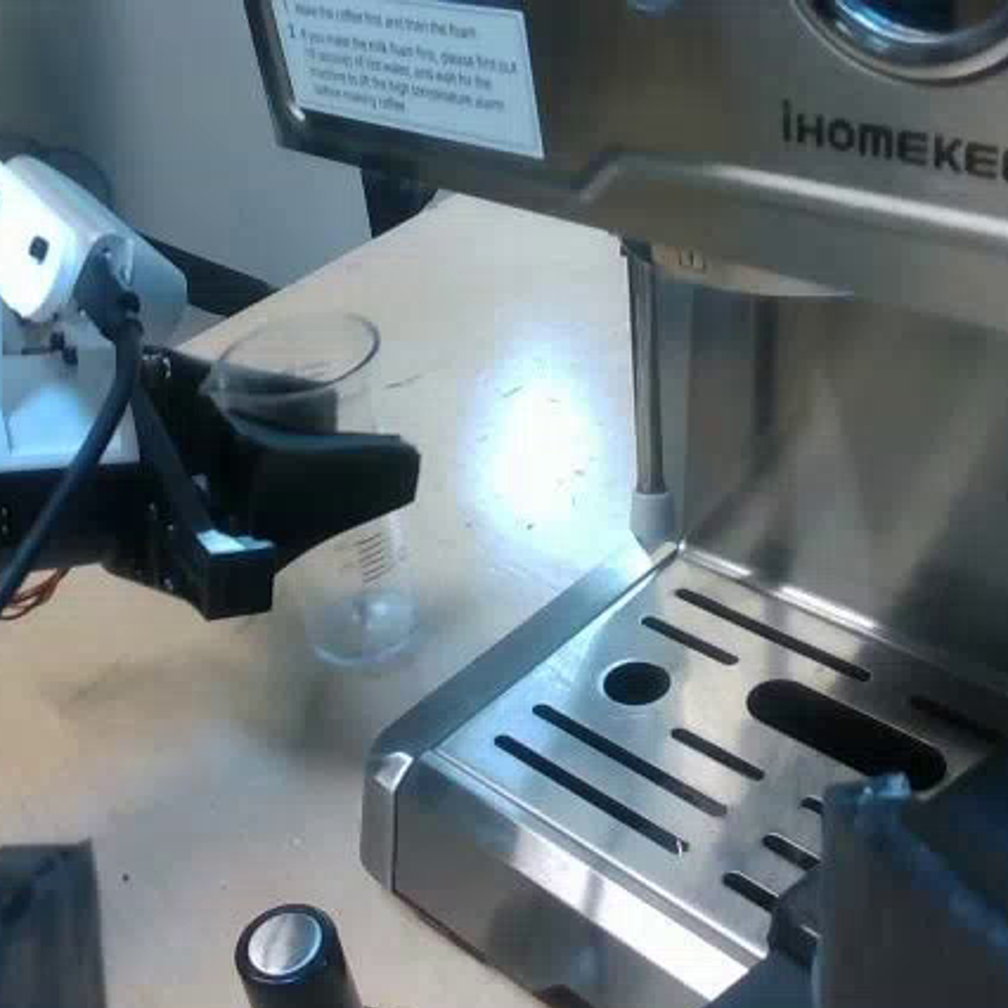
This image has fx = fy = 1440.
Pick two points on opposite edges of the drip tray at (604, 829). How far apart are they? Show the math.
True size: about 13.8 cm
Edges: (464, 944), (825, 619)
Size in pixels = sqrt((825 - 464)^2 + (944 - 619)^2) = 486 px
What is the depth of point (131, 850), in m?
0.469
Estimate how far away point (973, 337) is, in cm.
34.0
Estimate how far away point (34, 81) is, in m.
2.334
